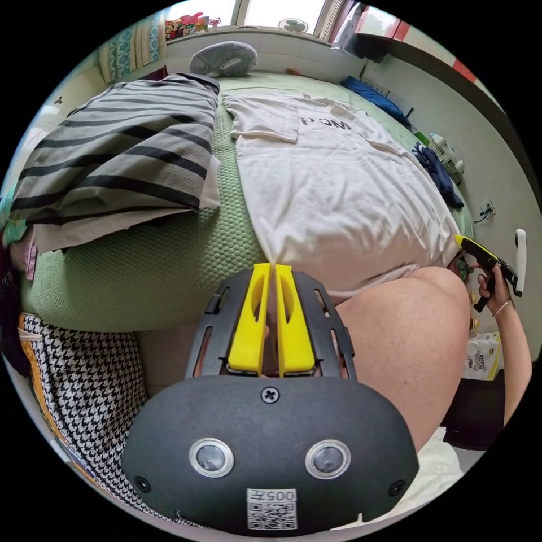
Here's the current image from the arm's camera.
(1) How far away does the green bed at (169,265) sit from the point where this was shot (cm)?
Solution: 22.3 centimetres.
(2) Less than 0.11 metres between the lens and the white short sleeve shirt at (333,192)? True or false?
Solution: False.
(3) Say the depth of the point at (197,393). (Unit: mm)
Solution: 45 millimetres.
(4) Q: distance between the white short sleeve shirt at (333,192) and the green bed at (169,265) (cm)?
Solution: 31.6 centimetres.
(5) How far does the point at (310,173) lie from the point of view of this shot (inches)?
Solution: 10.8 inches.
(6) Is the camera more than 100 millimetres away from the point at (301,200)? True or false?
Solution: True.
